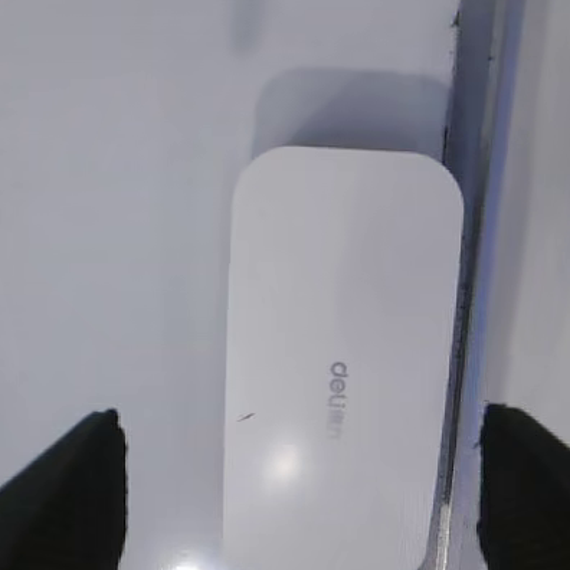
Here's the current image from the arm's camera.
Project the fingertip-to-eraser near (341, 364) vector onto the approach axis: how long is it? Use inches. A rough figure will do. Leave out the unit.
3
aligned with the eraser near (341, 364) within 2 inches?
yes
